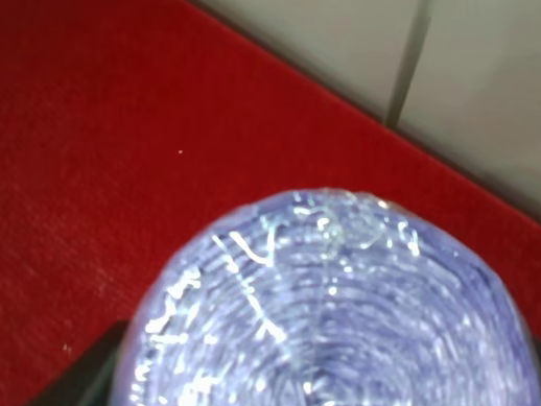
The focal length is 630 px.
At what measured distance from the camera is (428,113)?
9.43 inches

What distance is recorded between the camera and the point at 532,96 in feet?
0.66

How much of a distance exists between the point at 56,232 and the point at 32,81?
6.4cm

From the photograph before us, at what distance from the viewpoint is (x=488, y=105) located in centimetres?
21.6

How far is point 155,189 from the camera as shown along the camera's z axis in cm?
23.1

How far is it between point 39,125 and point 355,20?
4.83 inches

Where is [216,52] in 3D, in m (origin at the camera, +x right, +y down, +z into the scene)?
(-0.021, -0.060, 0.256)

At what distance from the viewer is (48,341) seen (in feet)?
0.68

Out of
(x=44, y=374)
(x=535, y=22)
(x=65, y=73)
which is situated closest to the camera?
(x=535, y=22)

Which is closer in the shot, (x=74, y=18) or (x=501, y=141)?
(x=501, y=141)

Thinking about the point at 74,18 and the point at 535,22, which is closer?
the point at 535,22

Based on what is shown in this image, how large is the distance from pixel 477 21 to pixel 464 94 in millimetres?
33

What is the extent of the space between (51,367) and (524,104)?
0.17m

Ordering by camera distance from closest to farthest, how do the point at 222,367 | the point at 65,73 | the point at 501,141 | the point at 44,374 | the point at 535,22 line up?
the point at 222,367
the point at 535,22
the point at 44,374
the point at 501,141
the point at 65,73

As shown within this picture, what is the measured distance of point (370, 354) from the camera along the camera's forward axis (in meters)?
0.09

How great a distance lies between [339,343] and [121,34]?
0.20 m

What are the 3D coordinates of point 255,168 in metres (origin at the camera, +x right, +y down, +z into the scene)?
(-0.006, -0.013, 0.235)

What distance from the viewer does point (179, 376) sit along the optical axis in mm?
82

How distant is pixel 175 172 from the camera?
23.3cm

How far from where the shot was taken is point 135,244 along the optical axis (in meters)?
0.22

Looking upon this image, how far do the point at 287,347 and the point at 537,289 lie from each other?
162mm

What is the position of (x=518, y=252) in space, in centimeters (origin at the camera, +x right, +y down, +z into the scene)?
(8.8, 1.7, 22.5)

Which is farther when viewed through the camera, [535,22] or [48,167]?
[48,167]
